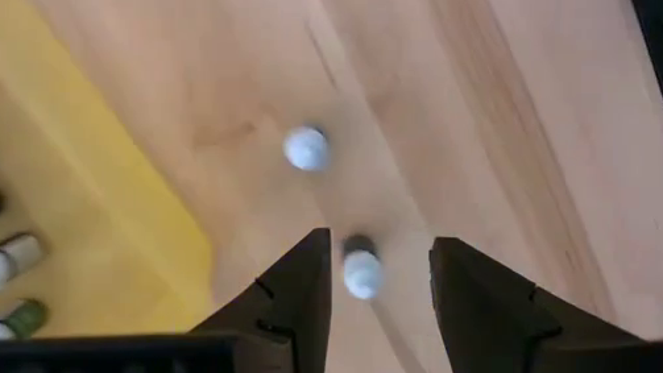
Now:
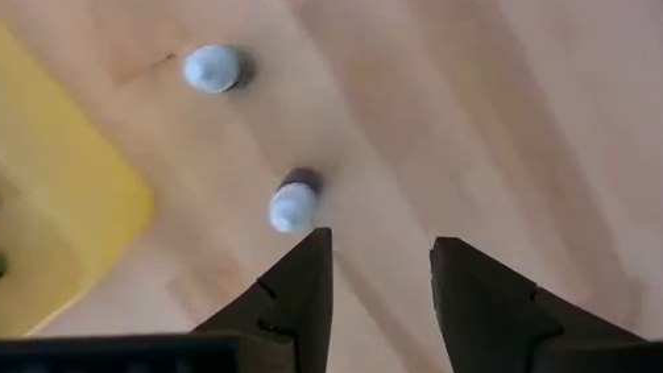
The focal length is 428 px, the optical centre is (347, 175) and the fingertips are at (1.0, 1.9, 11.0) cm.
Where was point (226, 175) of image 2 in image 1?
[288, 237]
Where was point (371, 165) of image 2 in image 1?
[422, 235]
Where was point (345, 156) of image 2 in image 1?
[400, 226]
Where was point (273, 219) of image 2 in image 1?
[351, 285]
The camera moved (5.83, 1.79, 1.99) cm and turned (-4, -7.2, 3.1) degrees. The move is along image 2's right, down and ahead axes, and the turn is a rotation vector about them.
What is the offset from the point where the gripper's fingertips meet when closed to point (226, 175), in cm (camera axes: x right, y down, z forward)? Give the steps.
Same point in image 1: (288, 237)
Lens distortion: small
Without the rotation = (288, 237) rotated by (4, 7.2, -3.1) degrees = (345, 208)
Disparity in x = 345 − 226 = 119 px
Pixels from centre = 345 − 347 = -2 px
Depth = (focal length × move right − pixels from centre × move ahead) ÷ disparity = (428 × 5.83 − (-2) × 1.99) ÷ 119 = (2495.24 − (-3.98)) ÷ 119 = 2499.22 ÷ 119 = 21.0 cm
Right of the camera = (x − centre x) × depth ÷ focal length = (226 − 347) × 21.0 ÷ 428 = -5.9 cm
Down from the camera = (y − centre y) × depth ÷ focal length = (175 − 175) × 21.0 ÷ 428 = 0.0 cm
Offset = (right, down, depth) − fingertips = (-5.9, 0.0, 21.0) − (1.0, 1.9, 11.0) = (-6.9, -1.9, 10.0) cm
Between the fingers? no
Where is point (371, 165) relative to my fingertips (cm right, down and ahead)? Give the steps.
Same point in image 1: (422, 235)
Lens distortion: small
Without the rotation = (422, 235) rotated by (4, 7.2, -3.1) degrees = (481, 200)
Disparity in x = 481 − 371 = 110 px
Pixels from centre = 481 − 347 = 134 px
Depth = (focal length × move right − pixels from centre × move ahead) ÷ disparity = (428 × 5.83 − 134 × 1.99) ÷ 110 = (2495.24 − 266.66) ÷ 110 = 2228.58 ÷ 110 = 20.3 cm
Right of the camera = (x − centre x) × depth ÷ focal length = (371 − 347) × 20.3 ÷ 428 = 1.1 cm
Down from the camera = (y − centre y) × depth ÷ focal length = (165 − 175) × 20.3 ÷ 428 = -0.5 cm
Offset = (right, down, depth) − fingertips = (1.1, -0.5, 20.3) − (1.0, 1.9, 11.0) = (0.1, -2.4, 9.3) cm
Between the fingers? no
